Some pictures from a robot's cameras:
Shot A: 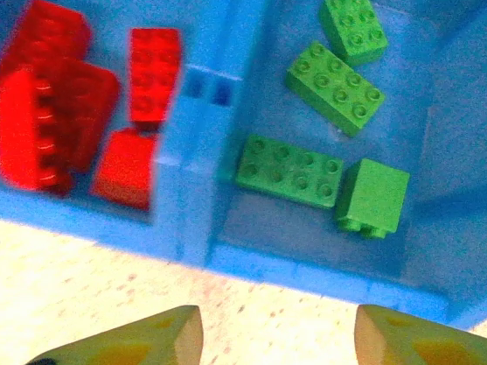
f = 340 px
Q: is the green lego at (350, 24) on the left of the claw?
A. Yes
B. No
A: B
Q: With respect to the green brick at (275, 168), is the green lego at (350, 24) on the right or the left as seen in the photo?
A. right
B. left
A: A
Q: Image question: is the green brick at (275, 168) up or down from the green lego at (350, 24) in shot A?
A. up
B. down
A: B
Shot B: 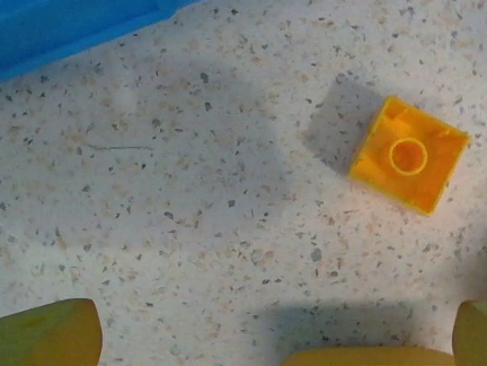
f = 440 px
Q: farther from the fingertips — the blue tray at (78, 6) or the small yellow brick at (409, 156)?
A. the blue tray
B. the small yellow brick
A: A
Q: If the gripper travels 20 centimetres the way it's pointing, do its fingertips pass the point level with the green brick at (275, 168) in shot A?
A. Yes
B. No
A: A
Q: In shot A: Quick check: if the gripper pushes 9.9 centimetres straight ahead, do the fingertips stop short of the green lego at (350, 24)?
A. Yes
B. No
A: A
